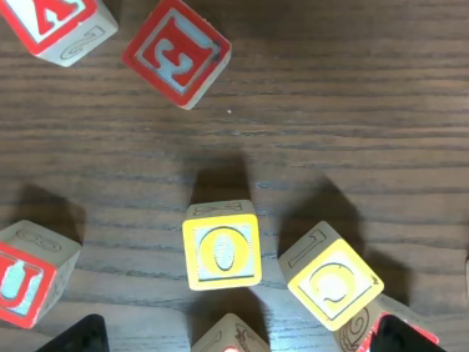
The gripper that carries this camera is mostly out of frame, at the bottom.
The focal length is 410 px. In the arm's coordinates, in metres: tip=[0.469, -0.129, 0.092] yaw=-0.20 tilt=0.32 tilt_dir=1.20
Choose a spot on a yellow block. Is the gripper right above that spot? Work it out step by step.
Yellow block: at (218, 226)
Where the gripper would land: (225, 257)
Gap right in the picture ~ -0.002 m
Gap up in the picture ~ 0.012 m
Picture right, in the arm's axes = (cos(yaw), sin(yaw)) = (cos(-0.20), sin(-0.20)) = (0.980, -0.199)
Picture up, in the arm's axes = (-sin(yaw), cos(yaw)) = (0.199, 0.980)
Move = gap right * picture right + gap up * picture up = -0.002 * (0.980, -0.199) + 0.012 * (0.199, 0.980) = (0.000, 0.012) m
New position = tip + move = (0.469, -0.129) + (0.000, 0.012) = (0.469, -0.117) m
Distance to move = sqrt(0.000**2 + 0.012**2) = 0.012 m
Lined up (within 0.02 m)? 0.012 < 0.02, so yes
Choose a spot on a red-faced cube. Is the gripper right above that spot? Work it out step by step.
Red-faced cube: at (28, 257)
Where the gripper would land: (225, 257)
Gap right in the picture ~ -0.077 m
Gap up in the picture ~ 0.000 m
Picture right, in the arm's axes = (cos(yaw), sin(yaw)) = (cos(-0.20), sin(-0.20)) = (0.980, -0.199)
Picture up, in the arm's axes = (-sin(yaw), cos(yaw)) = (0.199, 0.980)
Move = gap right * picture right + gap up * picture up = -0.077 * (0.980, -0.199) + 0.000 * (0.199, 0.980) = (-0.075, 0.015) m
New position = tip + move = (0.469, -0.129) + (-0.075, 0.015) = (0.394, -0.114) m
Distance to move = sqrt((-0.075)**2 + 0.015**2) = 0.076 m
Lined up (within 0.02 m)? 0.076 >= 0.02, so no
